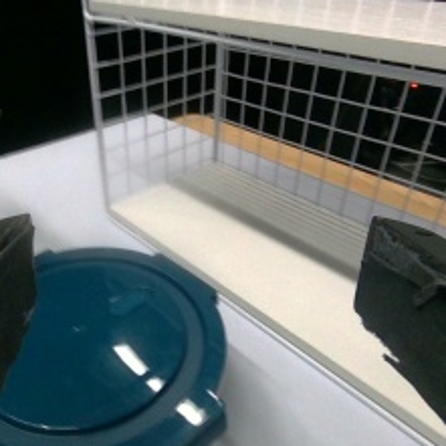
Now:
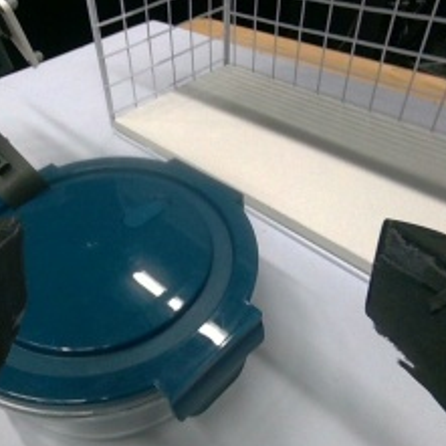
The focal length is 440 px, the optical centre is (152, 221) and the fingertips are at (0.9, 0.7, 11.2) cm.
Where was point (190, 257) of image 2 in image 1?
[167, 344]
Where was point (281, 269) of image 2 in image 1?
[252, 360]
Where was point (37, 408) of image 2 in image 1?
out of view
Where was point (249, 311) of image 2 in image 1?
[214, 402]
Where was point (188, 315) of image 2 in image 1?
[162, 401]
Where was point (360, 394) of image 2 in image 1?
out of view
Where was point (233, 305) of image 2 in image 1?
[200, 395]
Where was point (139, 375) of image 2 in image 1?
out of view
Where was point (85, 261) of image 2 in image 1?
[72, 343]
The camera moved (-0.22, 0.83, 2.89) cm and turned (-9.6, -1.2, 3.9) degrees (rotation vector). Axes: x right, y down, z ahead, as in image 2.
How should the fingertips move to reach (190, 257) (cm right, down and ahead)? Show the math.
In image 1: (167, 344)
Lens distortion: small, but the shift is too small to rely on once the turn is undone
Depth by eye ~ 18.9 cm
Right of the camera = (x - centre x) * depth / focal length = (190 - 152) * 18.9 / 440 = 1.6 cm
Down from the camera = (y - centre y) * depth / focal length = (257 - 221) * 18.9 / 440 = 1.5 cm
Offset = (right, down, depth) - fingertips = (1.6, 1.5, 18.9) - (0.9, 0.7, 11.2) = (0.7, 0.8, 7.7) cm
Between the fingers? no
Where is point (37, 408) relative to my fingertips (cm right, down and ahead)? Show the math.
In image 1: out of view, so can't triangulate
Depth by eye ~ 14.9 cm
Right of the camera = (x - centre x) * depth / focal length = (37 - 152) * 14.9 / 440 = -3.9 cm
Down from the camera = (y - centre y) * depth / focal length = (408 - 221) * 14.9 / 440 = 6.3 cm
Offset = (right, down, depth) - fingertips = (-3.9, 6.3, 14.9) - (0.9, 0.7, 11.2) = (-4.8, 5.6, 3.7) cm
Between the fingers? no
